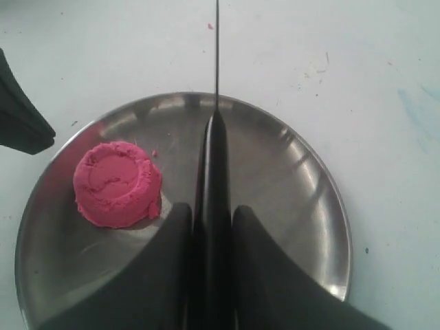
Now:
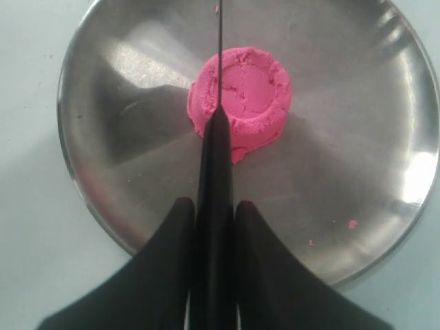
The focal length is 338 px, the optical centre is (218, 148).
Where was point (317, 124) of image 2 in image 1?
hidden
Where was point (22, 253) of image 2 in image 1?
out of view
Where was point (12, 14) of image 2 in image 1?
out of view
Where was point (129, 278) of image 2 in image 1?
on the gripper
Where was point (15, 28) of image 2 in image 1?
out of view
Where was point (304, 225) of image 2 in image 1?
out of view
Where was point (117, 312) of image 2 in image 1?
on the gripper
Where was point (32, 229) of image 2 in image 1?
out of view
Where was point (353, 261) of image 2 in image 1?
out of view
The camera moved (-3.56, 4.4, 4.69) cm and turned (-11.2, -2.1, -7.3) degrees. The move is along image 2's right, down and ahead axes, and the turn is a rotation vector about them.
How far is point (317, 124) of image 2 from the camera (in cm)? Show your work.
Match in image 1: hidden, so can't triangulate
Depth ≈ 25.6 cm
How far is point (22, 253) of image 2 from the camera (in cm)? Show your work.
Match in image 1: out of view, so can't triangulate
Depth ≈ 22.2 cm
